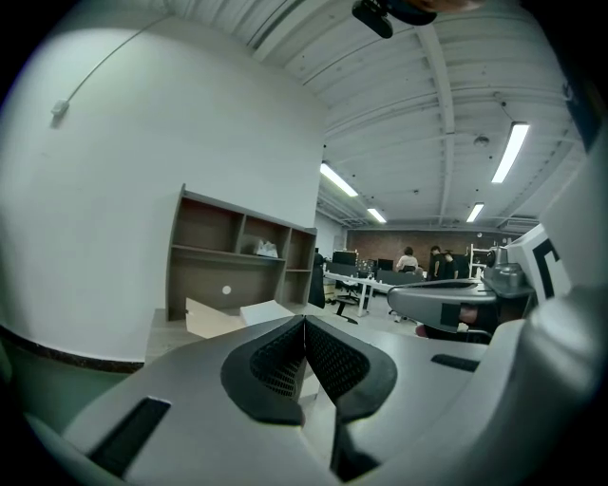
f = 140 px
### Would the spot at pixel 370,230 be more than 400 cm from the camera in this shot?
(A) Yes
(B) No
(A) Yes

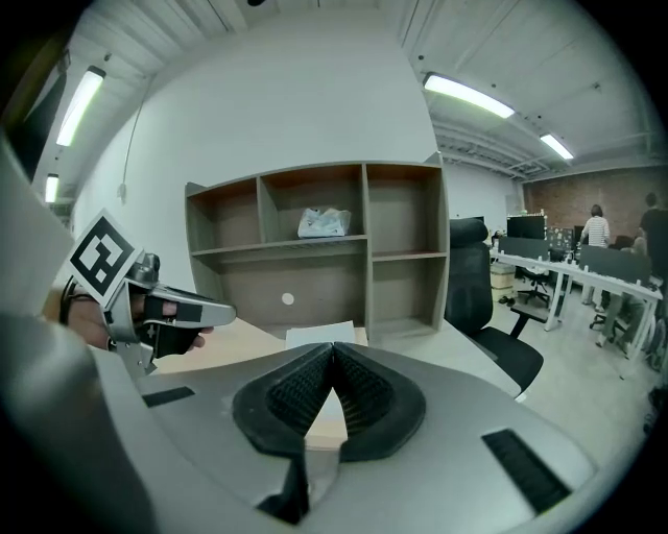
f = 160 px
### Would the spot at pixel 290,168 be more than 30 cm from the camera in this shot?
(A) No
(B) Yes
(B) Yes

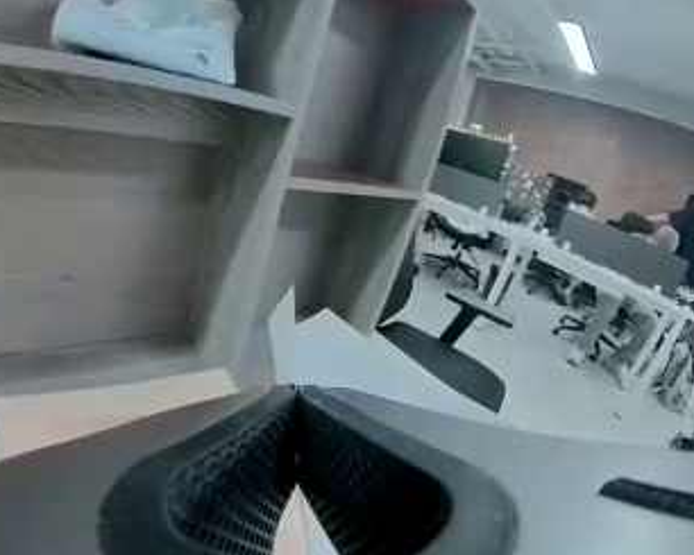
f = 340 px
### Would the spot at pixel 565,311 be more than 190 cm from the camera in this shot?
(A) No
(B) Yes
(B) Yes

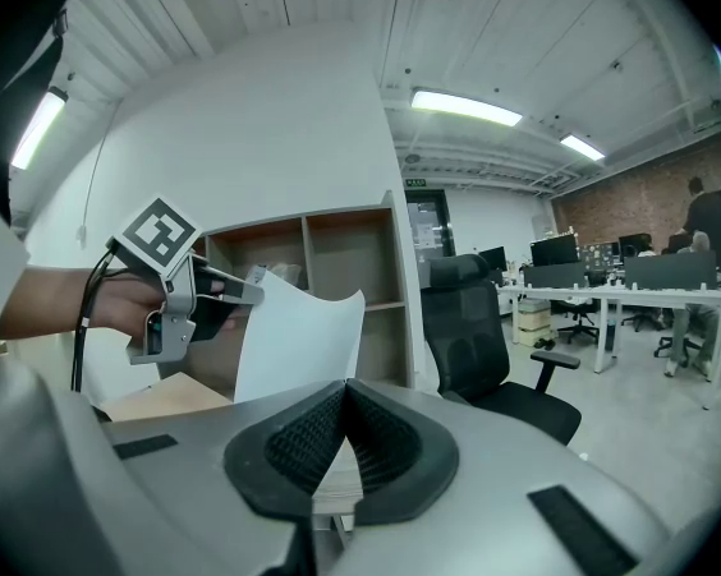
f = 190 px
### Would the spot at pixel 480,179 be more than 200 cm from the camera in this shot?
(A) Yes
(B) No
(A) Yes

